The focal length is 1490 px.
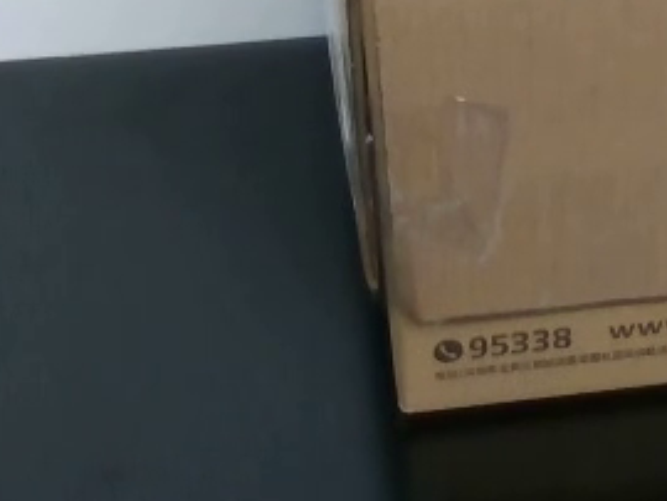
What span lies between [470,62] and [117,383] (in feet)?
0.574

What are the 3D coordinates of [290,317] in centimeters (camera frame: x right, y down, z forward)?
(-1.4, 2.2, 50.0)

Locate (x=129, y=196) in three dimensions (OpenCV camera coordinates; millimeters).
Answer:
(-74, -20, 562)

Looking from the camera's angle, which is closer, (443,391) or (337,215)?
(443,391)

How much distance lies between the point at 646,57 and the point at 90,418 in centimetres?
20.8

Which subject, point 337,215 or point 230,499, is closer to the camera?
point 230,499

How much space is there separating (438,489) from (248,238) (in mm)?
142

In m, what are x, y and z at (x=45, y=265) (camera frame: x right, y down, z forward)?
(-0.099, 0.005, 0.535)

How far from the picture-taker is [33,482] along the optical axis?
451 millimetres

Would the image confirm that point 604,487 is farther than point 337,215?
No

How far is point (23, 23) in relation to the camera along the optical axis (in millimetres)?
637

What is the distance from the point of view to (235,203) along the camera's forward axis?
1.816 feet

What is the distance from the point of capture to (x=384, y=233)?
16.13 inches

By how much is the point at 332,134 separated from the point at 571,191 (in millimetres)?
200

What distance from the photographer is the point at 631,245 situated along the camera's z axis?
40.9cm

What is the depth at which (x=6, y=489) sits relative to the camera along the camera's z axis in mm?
450

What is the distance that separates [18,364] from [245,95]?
0.166 m

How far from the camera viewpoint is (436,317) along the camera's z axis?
42.2cm

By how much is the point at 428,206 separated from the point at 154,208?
0.597 ft

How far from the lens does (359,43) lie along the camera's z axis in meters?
0.380

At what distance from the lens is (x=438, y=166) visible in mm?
390
